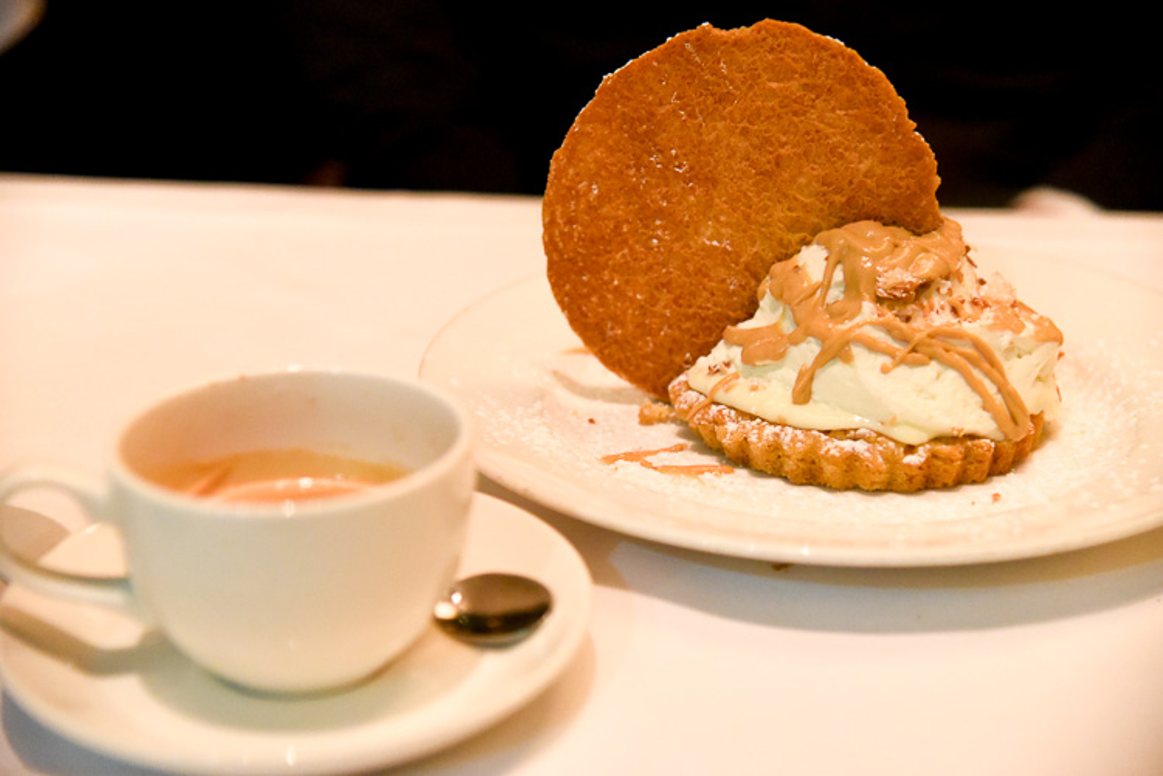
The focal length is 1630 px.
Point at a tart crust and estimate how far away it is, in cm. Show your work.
Pixel: (848, 450)
Endpoints: (678, 416), (1022, 460)
Size in the image = √((1022 - 678)² + (460 - 416)²) = 347 px
Real size ≈ 7.8 cm
Depth = focal length × real size / size in the image = 1630 × 7.8 / 347 = 36.6 cm
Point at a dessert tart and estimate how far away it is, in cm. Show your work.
Pixel: (813, 253)
Endpoints: (599, 95), (1018, 463)
Size in the image = √((1018 - 599)² + (463 - 95)²) = 558 px
Real size ≈ 13.1 cm
Depth = focal length × real size / size in the image = 1630 × 13.1 / 558 = 38.3 cm
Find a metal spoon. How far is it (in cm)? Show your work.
Pixel: (493, 609)
Endpoints: (433, 616), (552, 601)
Size in the image = √((552 - 433)² + (616 - 601)²) = 120 px
Real size ≈ 2.2 cm
Depth = focal length × real size / size in the image = 1630 × 2.2 / 120 = 29.9 cm
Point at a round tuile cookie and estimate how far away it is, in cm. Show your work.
Pixel: (718, 185)
Endpoints: (557, 297), (883, 73)
Size in the image = √((883 - 557)² + (297 - 73)²) = 396 px
Real size ≈ 9.5 cm
Depth = focal length × real size / size in the image = 1630 × 9.5 / 396 = 39.1 cm
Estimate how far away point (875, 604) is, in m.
0.331
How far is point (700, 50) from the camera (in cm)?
38.6
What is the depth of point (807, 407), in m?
0.377
